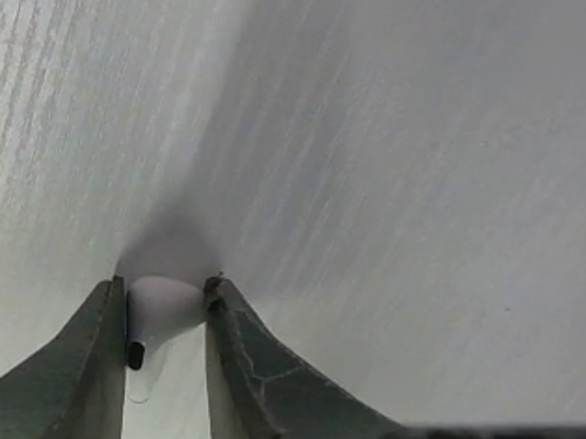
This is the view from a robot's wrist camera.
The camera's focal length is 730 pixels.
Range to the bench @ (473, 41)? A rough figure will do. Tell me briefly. Around 133 mm.
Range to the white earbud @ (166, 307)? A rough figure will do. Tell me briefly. Around 147 mm.
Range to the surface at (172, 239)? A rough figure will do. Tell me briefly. Around 145 mm.
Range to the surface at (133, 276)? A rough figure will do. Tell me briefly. Around 148 mm.
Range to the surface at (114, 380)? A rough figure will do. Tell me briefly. Around 90 mm.
